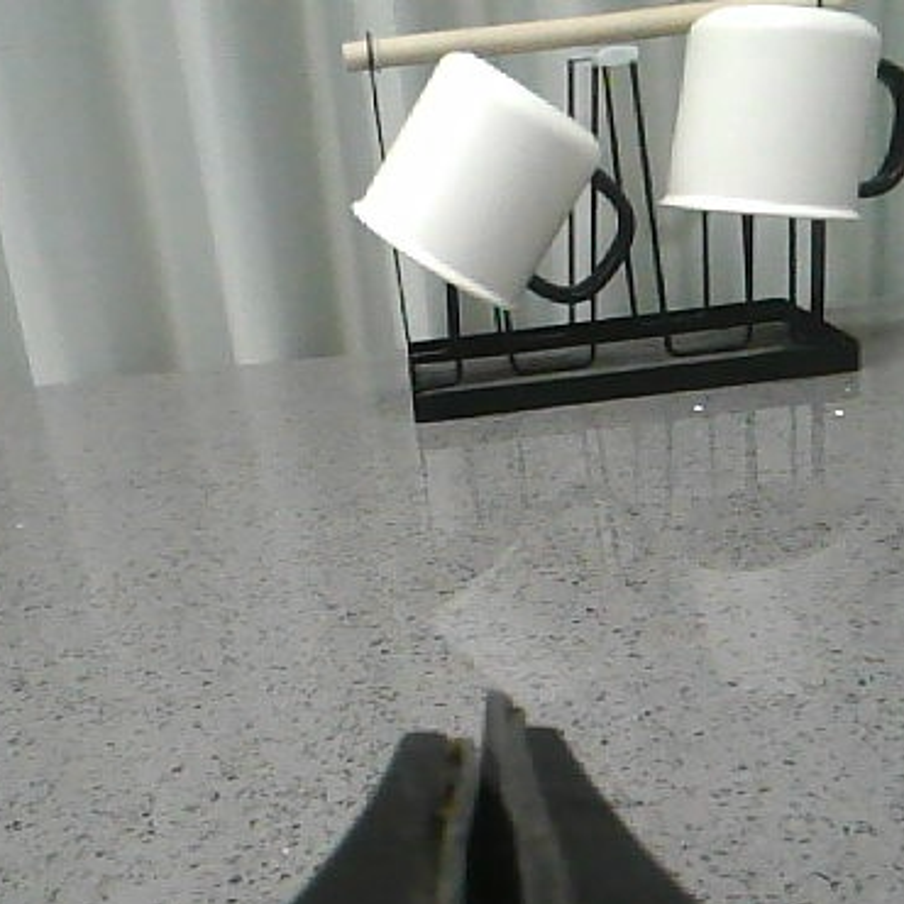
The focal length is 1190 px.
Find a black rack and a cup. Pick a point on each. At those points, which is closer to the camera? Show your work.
Black rack: pixel (656, 348), depth ≈ 70.1 cm
Cup: pixel (482, 177), depth ≈ 53.2 cm
Comparison: 53.2 < 70.1
Closer: cup
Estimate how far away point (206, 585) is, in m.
0.435
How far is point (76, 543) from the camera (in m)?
0.491
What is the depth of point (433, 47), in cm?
59.1
